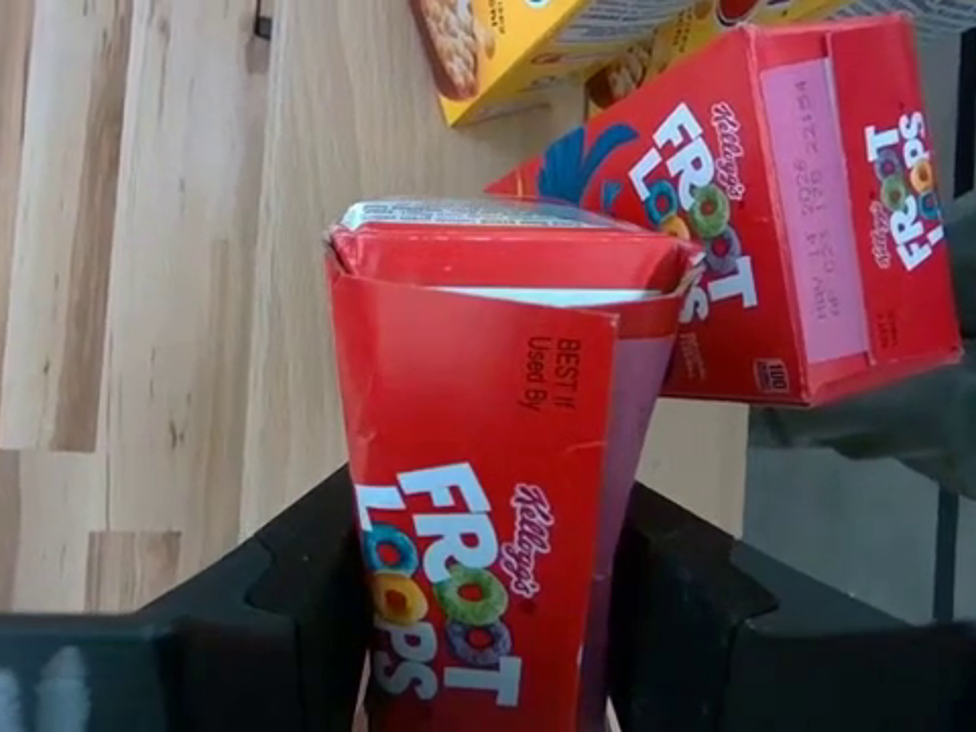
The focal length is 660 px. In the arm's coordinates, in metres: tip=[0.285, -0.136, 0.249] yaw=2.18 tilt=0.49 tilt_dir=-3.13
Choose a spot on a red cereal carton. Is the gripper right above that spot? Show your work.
Red cereal carton: at (476, 468)
Going straight down, the gripper lands at: (303, 430)
Offset right in the picture ≈ -0.016 m, after correcting for the viewing angle (in raw pixels, the point is right of the landing spot)
Offset up in the picture ≈ 0.007 m, after correcting for the viewing angle (in raw pixels, the point is below the landing spot)
Picture right, in the arm's axes = (cos(yaw), sin(yaw)) = (cos(2.18), sin(2.18)) = (-0.572, 0.820)
Picture up, in the arm's axes = (-sin(yaw), cos(yaw)) = (-0.820, -0.572)
Move = offset right × picture right + offset up × picture up = -0.016 × (-0.572, 0.820) + 0.007 × (-0.820, -0.572) = (0.003, -0.017) m
Goal = tip + move = (0.285, -0.136) + (0.003, -0.017) = (0.288, -0.153) m
Distance to move = √(0.003² + (-0.017)²) = 0.017 m
Lined up (within 0.02 m)? 0.017 < 0.02, so yes
